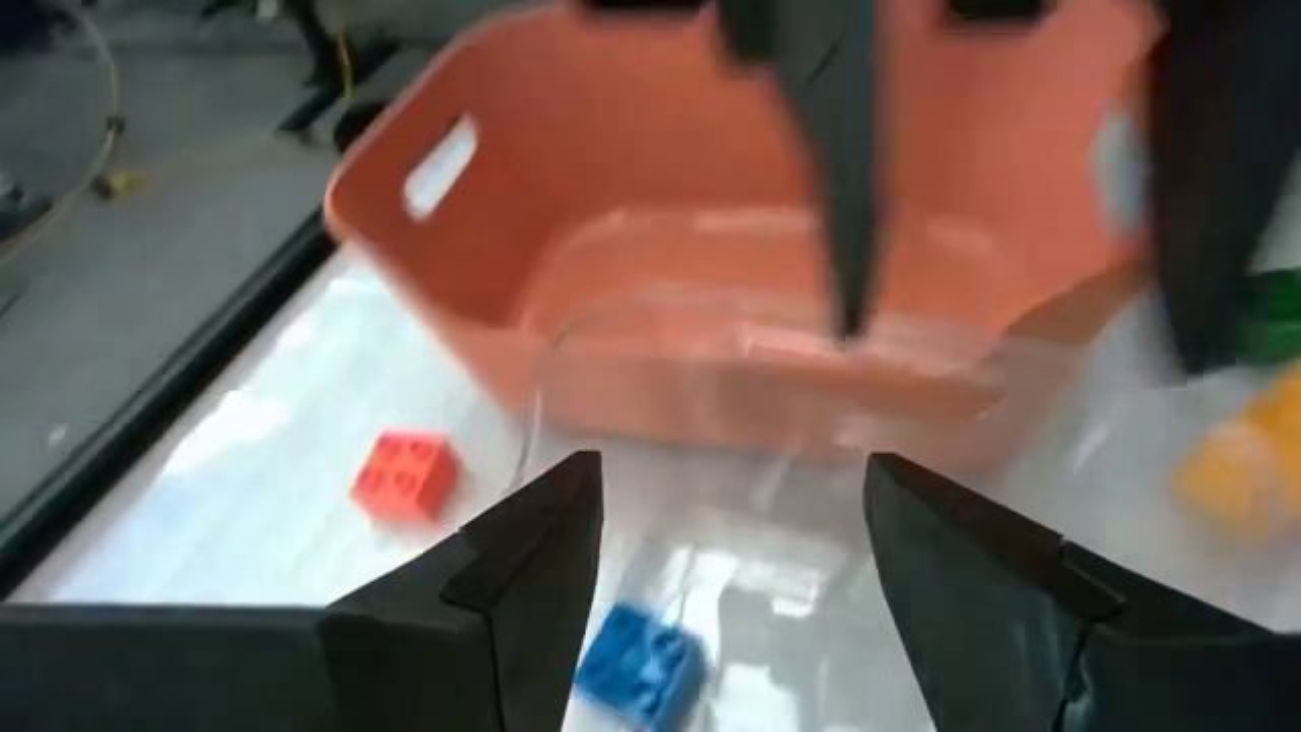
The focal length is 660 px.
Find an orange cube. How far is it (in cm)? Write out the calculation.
Location: (403, 472)
Endpoints: (395, 527), (418, 432)
Size in pixels = √((418 − 395)² + (527 − 432)²) = 98 px
Actual size ≈ 4.3 cm
Distance from the camera = focal length × actual size / size in pixels = 660 × 4.3 / 98 = 29.0 cm
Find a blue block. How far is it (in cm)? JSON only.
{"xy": [641, 661], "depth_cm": 20.9}
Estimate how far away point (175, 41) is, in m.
3.448
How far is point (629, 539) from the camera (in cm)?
26.1
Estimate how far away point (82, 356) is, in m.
1.860
